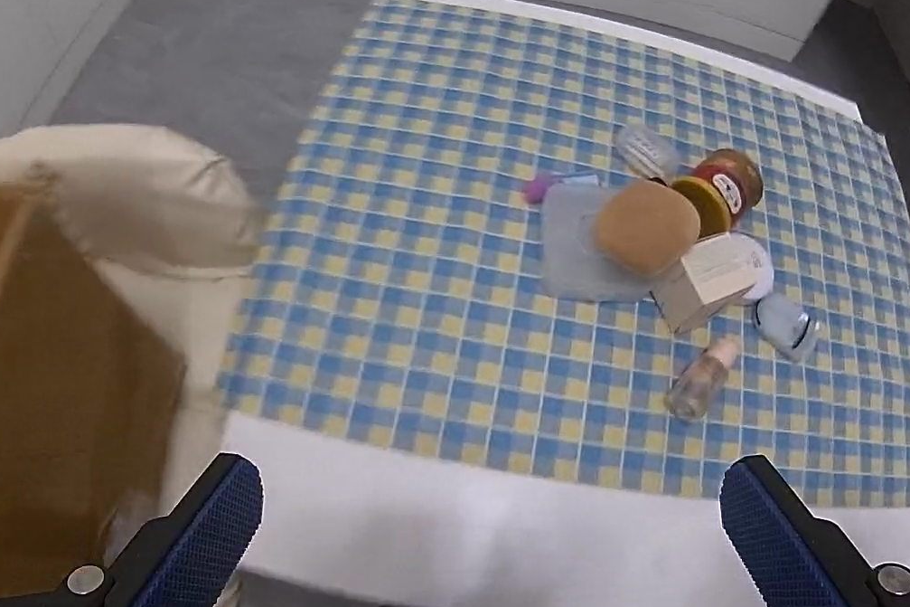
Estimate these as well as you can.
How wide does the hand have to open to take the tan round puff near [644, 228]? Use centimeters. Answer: 6.4
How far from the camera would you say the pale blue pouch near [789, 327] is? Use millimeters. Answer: 406
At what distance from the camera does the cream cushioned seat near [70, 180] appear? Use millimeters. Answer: 321
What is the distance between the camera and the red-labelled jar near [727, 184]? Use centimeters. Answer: 39.2
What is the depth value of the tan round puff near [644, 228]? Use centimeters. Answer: 36.0
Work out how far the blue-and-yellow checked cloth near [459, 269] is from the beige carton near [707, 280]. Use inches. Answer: 6.8
